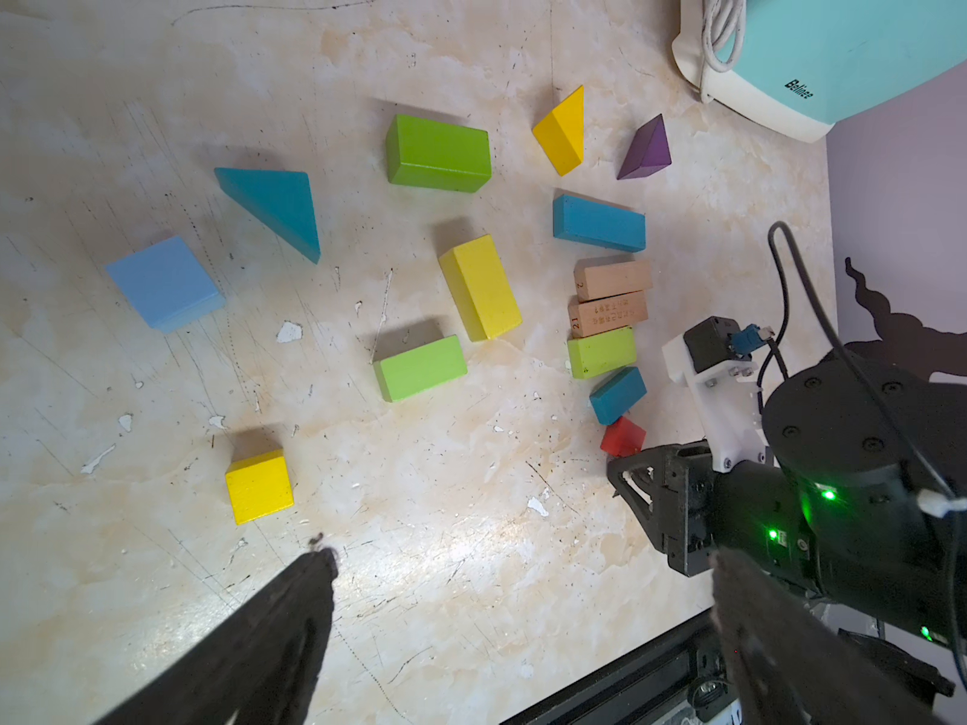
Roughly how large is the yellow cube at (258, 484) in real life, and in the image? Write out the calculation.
Physical size ~ 2.8 cm
Endpoints: (252, 457), (266, 515)
Size in the image = sqrt((266 - 252)**2 + (515 - 457)**2) = 60 px
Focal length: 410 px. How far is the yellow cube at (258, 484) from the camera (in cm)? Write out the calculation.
Depth = focal length * physical size / size in the image = 410 * 2.8 / 60 = 19.1 cm
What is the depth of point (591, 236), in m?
0.326
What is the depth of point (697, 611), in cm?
39.5
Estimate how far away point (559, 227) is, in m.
0.319
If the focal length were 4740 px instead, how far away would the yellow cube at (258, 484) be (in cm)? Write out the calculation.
Depth = focal length * physical size / size in the image = 4740 * 2.8 / 60 = 221.2 cm
